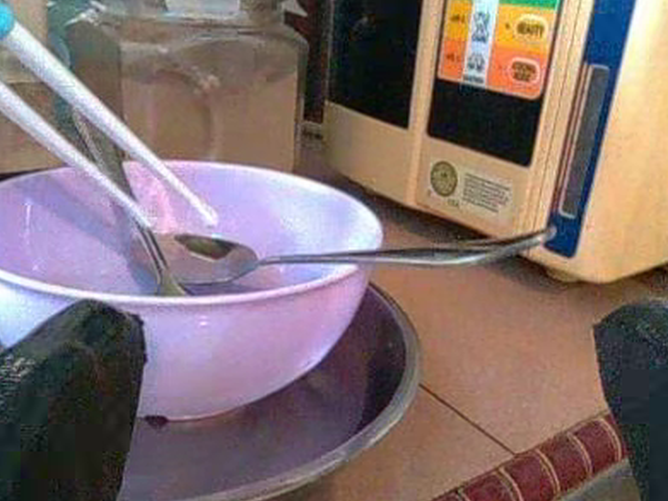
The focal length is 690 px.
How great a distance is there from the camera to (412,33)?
382mm

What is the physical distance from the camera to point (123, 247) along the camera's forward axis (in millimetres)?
278

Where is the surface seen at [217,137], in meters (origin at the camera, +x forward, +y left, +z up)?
(0.377, 0.064, 0.062)

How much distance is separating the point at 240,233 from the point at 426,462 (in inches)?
4.88

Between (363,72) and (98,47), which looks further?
(363,72)

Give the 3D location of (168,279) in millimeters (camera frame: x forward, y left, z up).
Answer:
(255, 62, -11)

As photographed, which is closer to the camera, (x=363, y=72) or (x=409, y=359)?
(x=409, y=359)

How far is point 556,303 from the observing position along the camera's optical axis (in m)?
0.347

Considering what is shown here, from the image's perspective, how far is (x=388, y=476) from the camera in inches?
8.69

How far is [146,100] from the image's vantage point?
35.6 cm

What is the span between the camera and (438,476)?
0.734 feet

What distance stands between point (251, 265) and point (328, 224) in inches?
1.38

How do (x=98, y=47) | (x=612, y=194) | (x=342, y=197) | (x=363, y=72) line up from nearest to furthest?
(x=342, y=197), (x=612, y=194), (x=98, y=47), (x=363, y=72)

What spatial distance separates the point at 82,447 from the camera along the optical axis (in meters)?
0.074

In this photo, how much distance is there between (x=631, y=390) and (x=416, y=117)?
311mm

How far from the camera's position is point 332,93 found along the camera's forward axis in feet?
1.478

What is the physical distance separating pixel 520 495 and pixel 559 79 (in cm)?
18.8

